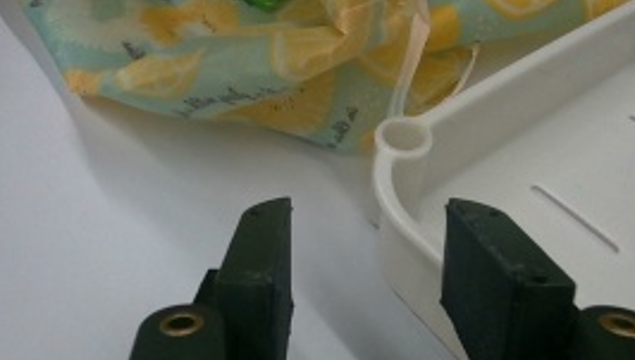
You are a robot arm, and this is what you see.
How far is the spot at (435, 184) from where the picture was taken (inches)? 7.2
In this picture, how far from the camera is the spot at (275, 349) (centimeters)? 7.5
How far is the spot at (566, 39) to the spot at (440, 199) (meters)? 0.075
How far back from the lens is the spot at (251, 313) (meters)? 0.073
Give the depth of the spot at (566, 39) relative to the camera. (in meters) 0.190
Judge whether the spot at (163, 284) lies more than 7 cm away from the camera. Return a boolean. True
